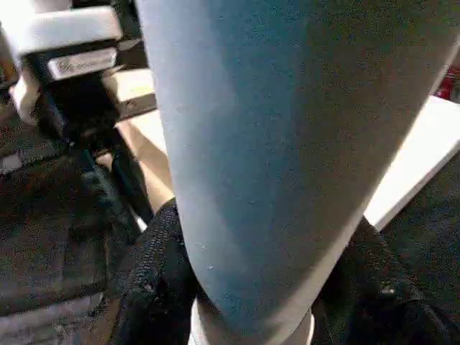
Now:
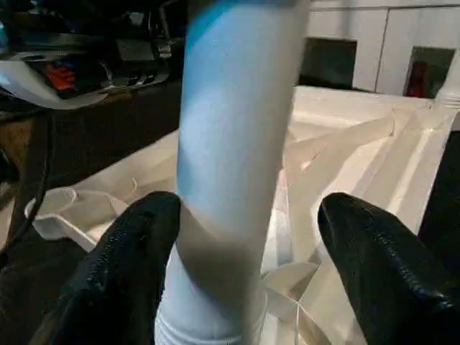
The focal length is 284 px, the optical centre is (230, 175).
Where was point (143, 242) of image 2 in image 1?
on the gripper
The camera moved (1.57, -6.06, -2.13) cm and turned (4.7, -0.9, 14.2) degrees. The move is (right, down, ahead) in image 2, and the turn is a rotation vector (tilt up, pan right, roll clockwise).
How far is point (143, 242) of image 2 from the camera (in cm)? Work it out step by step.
Same point in image 1: it moves with the camera, so can't triangulate
Estimated depth ≈ 6.9 cm
